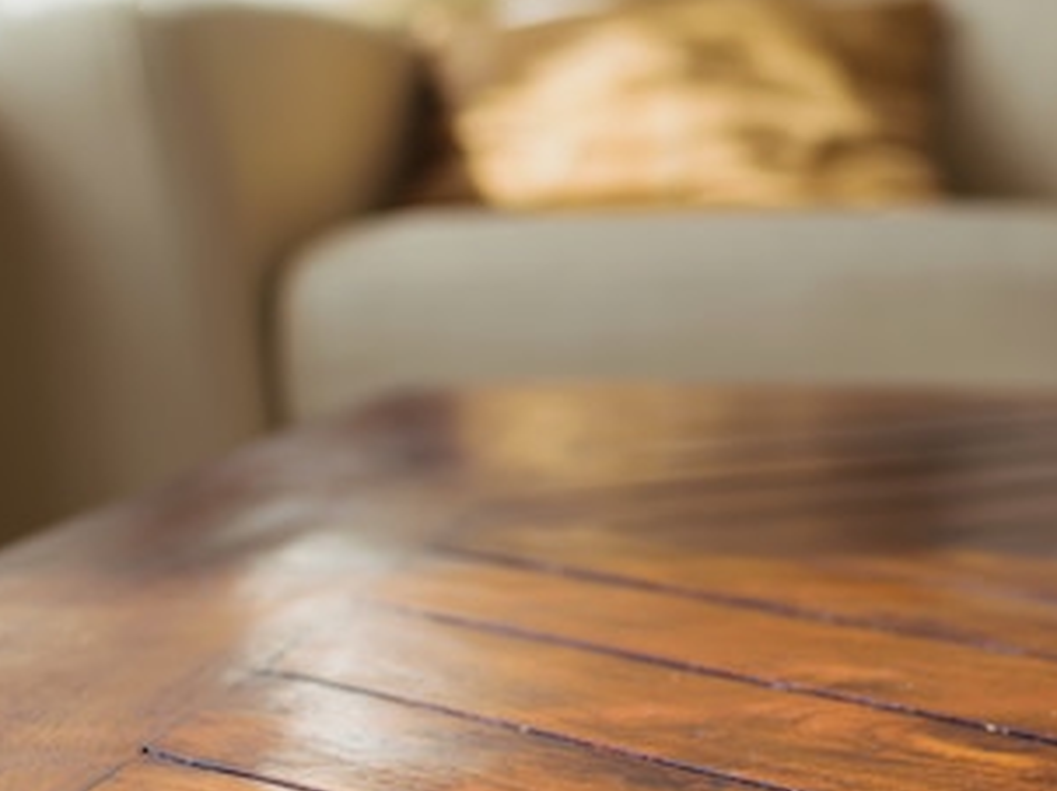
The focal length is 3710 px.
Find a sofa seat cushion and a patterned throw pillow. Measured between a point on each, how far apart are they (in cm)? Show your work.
Sofa seat cushion: at (726, 309), depth ≈ 262.5 cm
Patterned throw pillow: at (680, 96), depth ≈ 287.7 cm
Gap in the image plane ≈ 17.2 cm
Depth gap = 287.7 - 262.5 = 25.2 cm
Distance = √(gap in the image plane² + depth gap²) = √(17.2² + 25.2²) = 30.5 cm
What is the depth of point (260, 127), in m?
2.683
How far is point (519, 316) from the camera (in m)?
2.622
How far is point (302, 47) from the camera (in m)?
2.755
